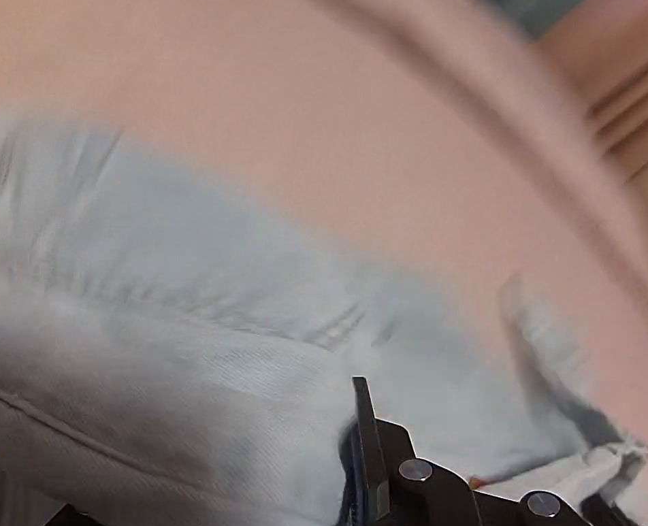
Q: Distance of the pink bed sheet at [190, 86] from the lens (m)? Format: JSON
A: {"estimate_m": 0.262}
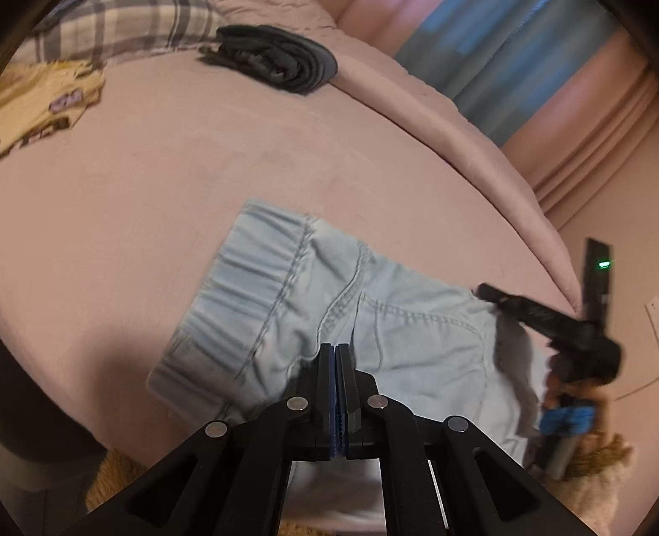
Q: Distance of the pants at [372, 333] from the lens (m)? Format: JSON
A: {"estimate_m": 0.157}
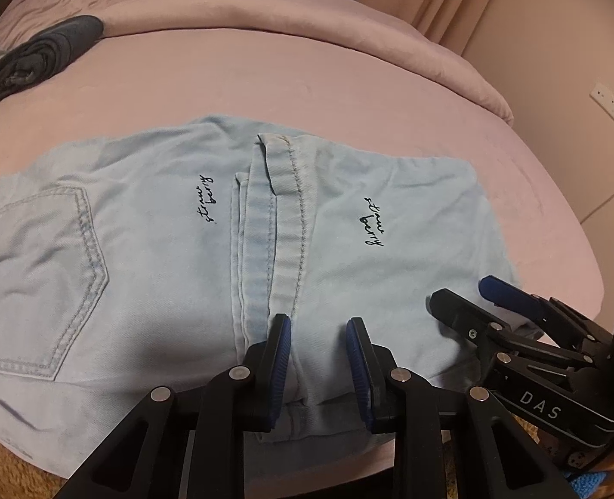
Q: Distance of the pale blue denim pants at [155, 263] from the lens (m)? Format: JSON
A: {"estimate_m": 0.110}
